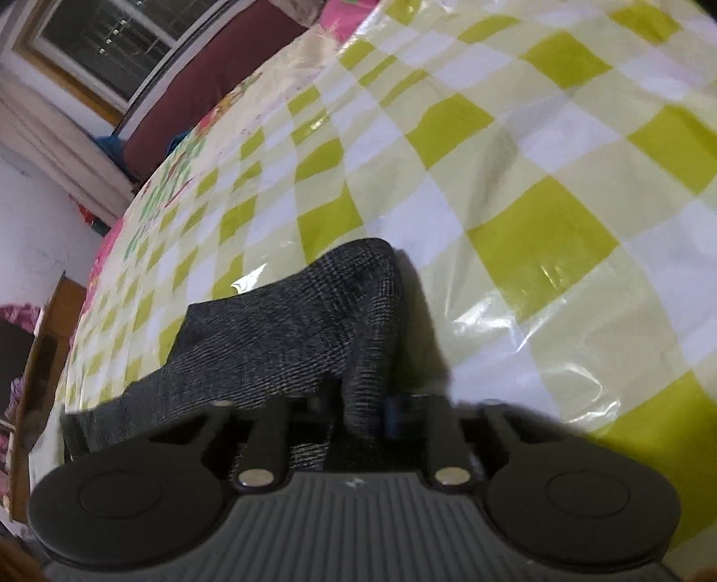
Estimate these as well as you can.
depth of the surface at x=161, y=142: 178.7 cm.
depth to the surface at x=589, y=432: 8.9 cm.
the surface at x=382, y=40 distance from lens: 36.7 cm.
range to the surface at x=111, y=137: 177.5 cm.
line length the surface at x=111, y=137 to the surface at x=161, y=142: 53.5 cm.
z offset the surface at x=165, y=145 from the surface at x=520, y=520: 176.1 cm.
